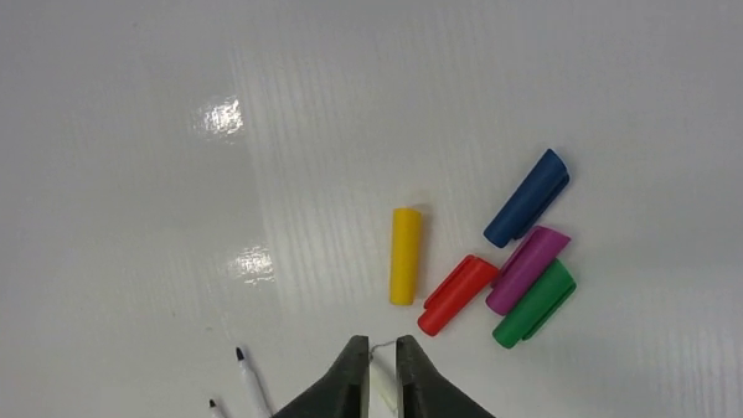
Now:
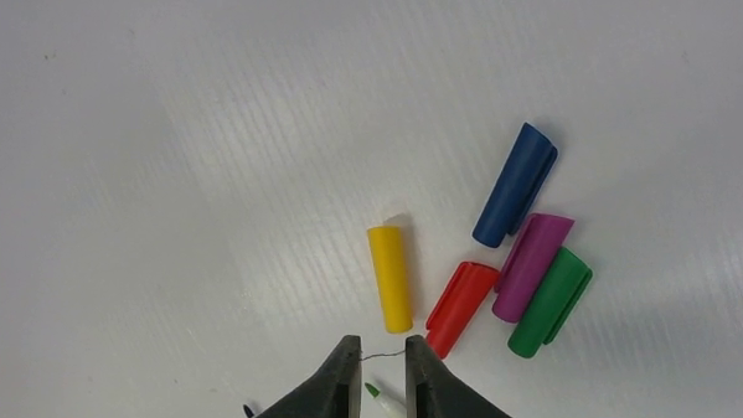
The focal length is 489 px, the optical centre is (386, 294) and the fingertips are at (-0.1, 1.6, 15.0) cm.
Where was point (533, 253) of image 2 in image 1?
[531, 260]
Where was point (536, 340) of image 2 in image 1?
[517, 334]
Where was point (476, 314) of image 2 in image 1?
[470, 302]
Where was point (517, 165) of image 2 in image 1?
[534, 183]
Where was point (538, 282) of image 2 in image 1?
[530, 284]
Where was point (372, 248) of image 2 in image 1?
[394, 227]
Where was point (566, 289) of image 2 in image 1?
[551, 296]
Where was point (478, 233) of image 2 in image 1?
[488, 233]
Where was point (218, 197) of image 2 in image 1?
[261, 153]
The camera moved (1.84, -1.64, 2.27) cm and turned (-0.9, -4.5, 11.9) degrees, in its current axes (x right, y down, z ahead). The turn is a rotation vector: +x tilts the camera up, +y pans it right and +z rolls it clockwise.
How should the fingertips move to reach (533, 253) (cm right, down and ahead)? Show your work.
Match in image 1: (531, 260)
Lens distortion: small
With the camera's turn undone = (531, 260) rotated by (0.9, 4.5, -11.9) degrees = (563, 217)
Parallax in y = 217 - 253 = -36 px
Pixels from centre = 217 - 294 = -77 px
Depth = (focal length * move down - pixels from centre * move ahead) / parallax = (489 * (-1.64) - (-77) * 2.27) / (-36) = (-801.96 - (-174.79)) / (-36) = -627.17 / (-36) = 17.4 cm
Right of the camera = (x - centre x) * depth / focal length = (533 - 386) * 17.4 / 489 = 5.2 cm
Down from the camera = (y - centre y) * depth / focal length = (253 - 294) * 17.4 / 489 = -1.5 cm
From the fingertips = (right, down, depth) - fingertips = (5.2, -1.5, 17.4) - (-0.1, 1.6, 15.0) = (5.3, -3.1, 2.4) cm
Is that point where the fingertips would close? no
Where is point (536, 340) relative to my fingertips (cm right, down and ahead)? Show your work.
Match in image 1: (517, 334)
Lens distortion: small
With the camera's turn undone = (517, 334) rotated by (0.9, 4.5, -11.9) degrees = (564, 295)
Parallax in y = 295 - 340 = -45 px
Pixels from centre = 295 - 294 = 1 px
Depth = (focal length * move down - pixels from centre * move ahead) / parallax = (489 * (-1.64) - 1 * 2.27) / (-45) = (-801.96 - 2.27) / (-45) = -804.23 / (-45) = 17.9 cm
Right of the camera = (x - centre x) * depth / focal length = (536 - 386) * 17.9 / 489 = 5.5 cm
Down from the camera = (y - centre y) * depth / focal length = (340 - 294) * 17.9 / 489 = 1.7 cm
From the fingertips = (right, down, depth) - fingertips = (5.5, 1.7, 17.9) - (-0.1, 1.6, 15.0) = (5.6, 0.1, 2.9) cm
Is that point where the fingertips would close? no
